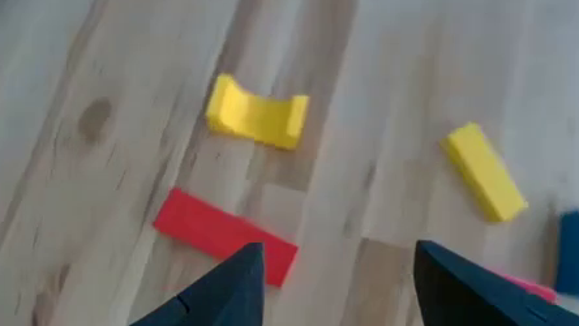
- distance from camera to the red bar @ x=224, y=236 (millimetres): 270
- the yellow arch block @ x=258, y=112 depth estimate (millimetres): 299
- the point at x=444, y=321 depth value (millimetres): 84
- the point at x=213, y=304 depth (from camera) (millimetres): 70
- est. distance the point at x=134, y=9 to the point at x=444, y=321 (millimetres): 309
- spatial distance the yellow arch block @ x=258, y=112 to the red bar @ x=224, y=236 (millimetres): 90
